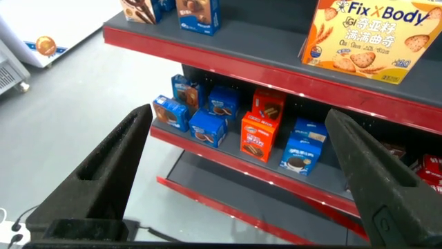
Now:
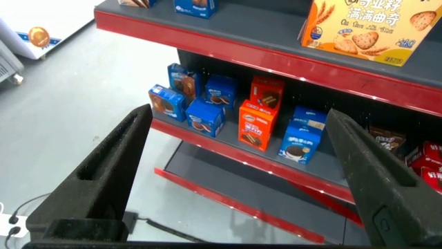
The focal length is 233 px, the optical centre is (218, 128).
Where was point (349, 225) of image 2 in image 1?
[351, 235]
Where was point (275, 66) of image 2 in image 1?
[275, 81]
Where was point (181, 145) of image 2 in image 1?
[183, 154]
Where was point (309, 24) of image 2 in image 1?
[309, 43]
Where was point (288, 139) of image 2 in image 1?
[289, 150]
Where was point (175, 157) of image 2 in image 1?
[177, 166]
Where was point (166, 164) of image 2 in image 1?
[168, 173]
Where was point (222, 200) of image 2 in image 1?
[222, 209]
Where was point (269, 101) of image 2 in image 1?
[271, 113]
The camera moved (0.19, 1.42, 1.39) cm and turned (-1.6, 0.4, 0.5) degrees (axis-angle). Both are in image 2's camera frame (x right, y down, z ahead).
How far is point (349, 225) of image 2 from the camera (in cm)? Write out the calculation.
In image 1: (351, 235)
Lens distortion: small
Without the rotation = (351, 235) rotated by (1.6, -0.4, -0.5) degrees = (348, 226)
Parallax in x = 348 - 349 = -1 px, too small to triangulate
Estimated depth: about 102.6 cm
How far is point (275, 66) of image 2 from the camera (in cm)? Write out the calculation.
In image 1: (275, 81)
Lens distortion: small
Without the rotation = (275, 81) rotated by (1.6, -0.4, -0.5) degrees = (273, 74)
Parallax in y = 74 - 66 = 8 px, too small to triangulate
Estimated depth: about 45.2 cm
